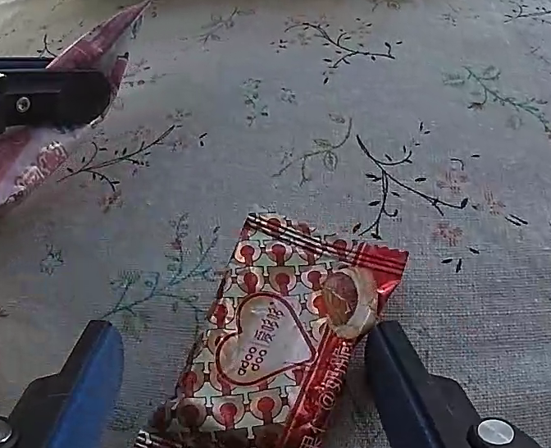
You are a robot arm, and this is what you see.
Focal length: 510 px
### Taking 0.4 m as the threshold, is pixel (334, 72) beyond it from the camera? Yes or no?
No

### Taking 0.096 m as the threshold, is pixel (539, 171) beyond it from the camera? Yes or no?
Yes

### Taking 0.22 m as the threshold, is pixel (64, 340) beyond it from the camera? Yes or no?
No

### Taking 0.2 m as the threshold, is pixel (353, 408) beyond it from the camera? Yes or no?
No

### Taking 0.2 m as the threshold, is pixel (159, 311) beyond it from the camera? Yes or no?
No

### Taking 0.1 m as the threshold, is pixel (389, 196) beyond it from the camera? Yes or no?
Yes

